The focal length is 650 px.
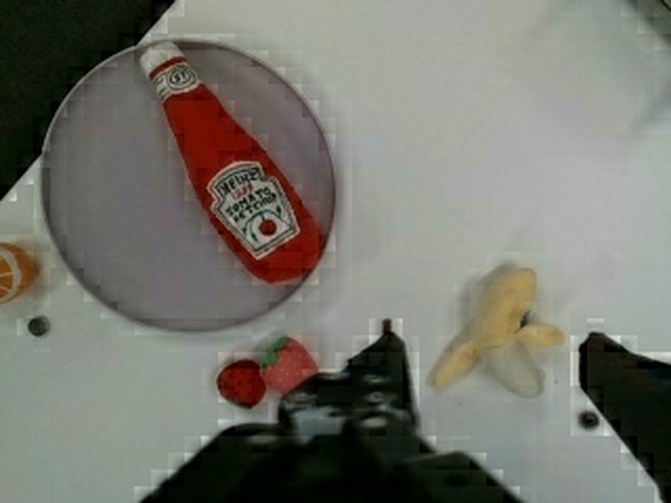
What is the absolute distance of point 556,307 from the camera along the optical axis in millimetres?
562

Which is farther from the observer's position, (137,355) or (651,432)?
(137,355)

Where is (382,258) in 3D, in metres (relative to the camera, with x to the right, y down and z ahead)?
(0.041, 0.006, 0.566)

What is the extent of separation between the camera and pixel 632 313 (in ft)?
1.835

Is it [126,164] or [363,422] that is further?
[126,164]

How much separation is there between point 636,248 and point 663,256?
0.025 m

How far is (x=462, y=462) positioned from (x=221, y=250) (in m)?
0.484

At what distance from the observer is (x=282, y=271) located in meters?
0.529

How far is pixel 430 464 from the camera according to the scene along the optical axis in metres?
0.090

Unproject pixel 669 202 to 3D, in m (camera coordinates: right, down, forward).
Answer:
(0.296, -0.044, 0.559)

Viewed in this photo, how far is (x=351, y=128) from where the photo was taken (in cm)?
57.6

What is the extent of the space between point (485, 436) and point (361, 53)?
14.03 inches

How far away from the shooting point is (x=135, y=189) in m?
0.560

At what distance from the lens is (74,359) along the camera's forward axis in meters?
0.581

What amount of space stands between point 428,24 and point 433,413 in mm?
344

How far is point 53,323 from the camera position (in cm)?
58.3

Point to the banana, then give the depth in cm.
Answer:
[498,332], 54.7 cm
